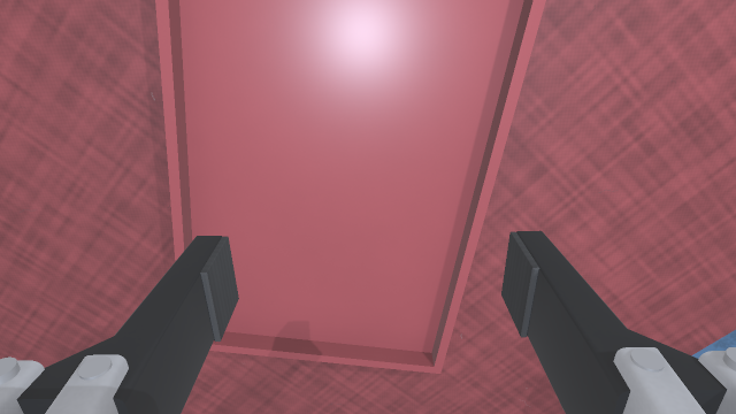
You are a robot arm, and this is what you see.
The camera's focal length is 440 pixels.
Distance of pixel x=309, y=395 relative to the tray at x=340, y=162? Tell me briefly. That's roughly 158 millimetres.
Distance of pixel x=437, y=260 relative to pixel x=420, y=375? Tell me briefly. That's roughly 85 millimetres.
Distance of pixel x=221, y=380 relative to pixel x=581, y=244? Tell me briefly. That's roughly 223 millimetres.
